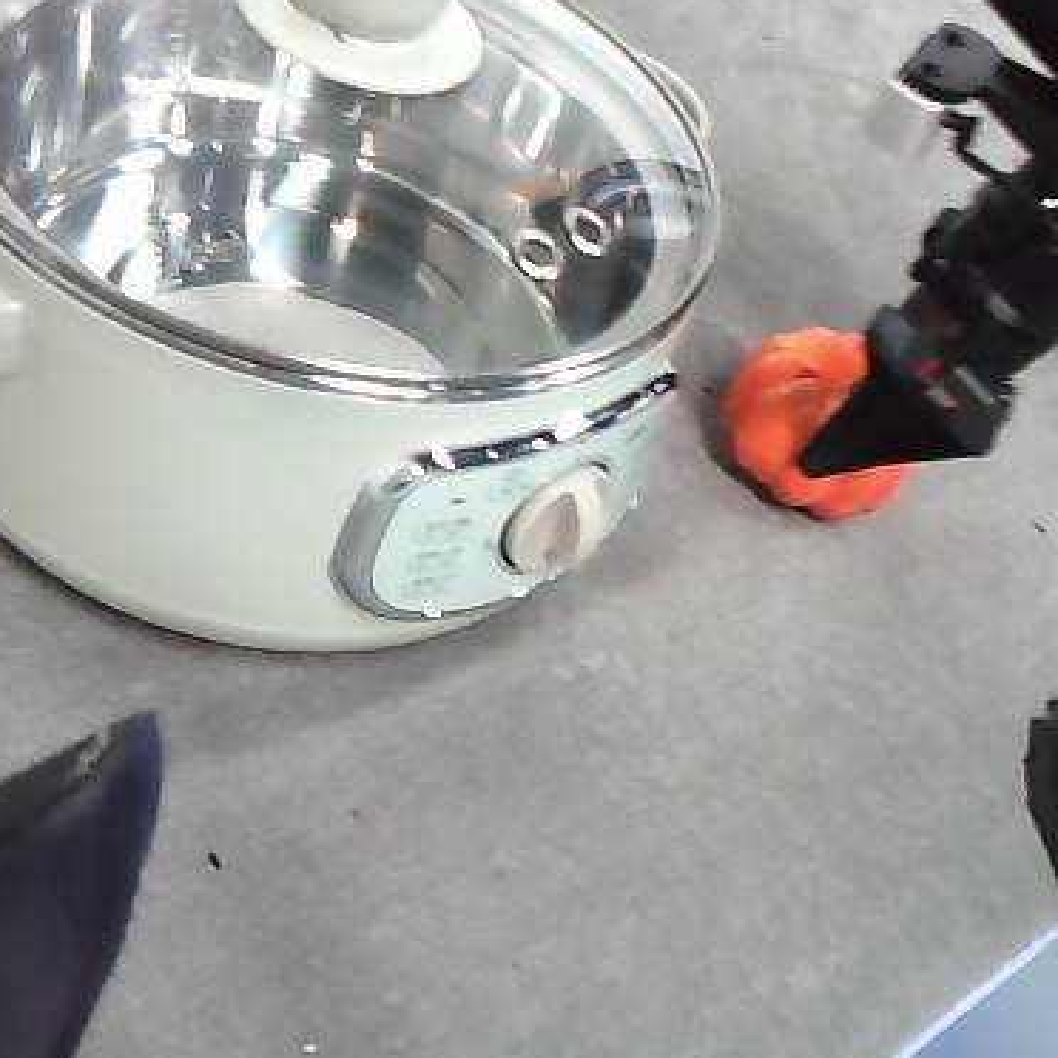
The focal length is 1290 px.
(1) Need depth of the orange pumpkin at (797, 373) from the camera.
Solution: Around 51.5 cm
(2) In this image, is the knob at (558, 527) narrower than 6 cm? True or false?
Solution: True
(3) Any idea how far the lid at (317, 186) is from the knob at (558, 527)?
Solution: Around 18.9 cm
(4) what depth is the knob at (558, 527) at
Solution: Around 38.2 cm
